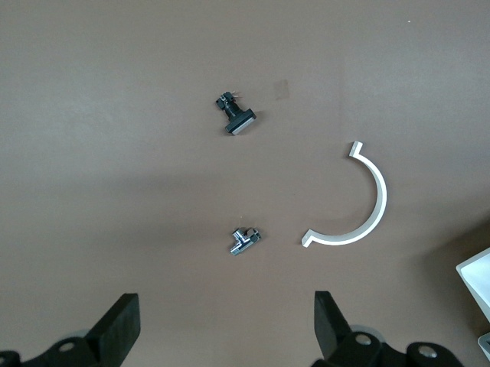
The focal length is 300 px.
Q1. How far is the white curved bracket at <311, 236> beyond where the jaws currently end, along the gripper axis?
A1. 0.334 metres.

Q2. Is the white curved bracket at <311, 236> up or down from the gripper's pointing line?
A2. Down.

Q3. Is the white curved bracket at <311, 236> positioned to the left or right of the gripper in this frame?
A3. Right.

